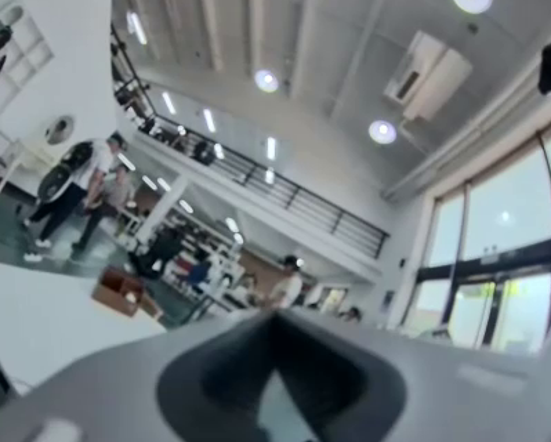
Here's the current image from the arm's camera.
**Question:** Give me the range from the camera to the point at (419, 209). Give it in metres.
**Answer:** Estimated at 4.010 m.

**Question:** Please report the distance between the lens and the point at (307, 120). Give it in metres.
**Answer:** I'd estimate 5.582 m.

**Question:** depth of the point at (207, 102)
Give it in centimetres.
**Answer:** Roughly 574.0 cm from the viewpoint.

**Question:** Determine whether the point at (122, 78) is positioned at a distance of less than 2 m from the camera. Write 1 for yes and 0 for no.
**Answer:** 0

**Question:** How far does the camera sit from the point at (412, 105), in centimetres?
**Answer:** 310.1 cm, roughly.

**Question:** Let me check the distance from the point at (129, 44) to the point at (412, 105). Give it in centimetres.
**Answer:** That's roughly 909.4 cm.

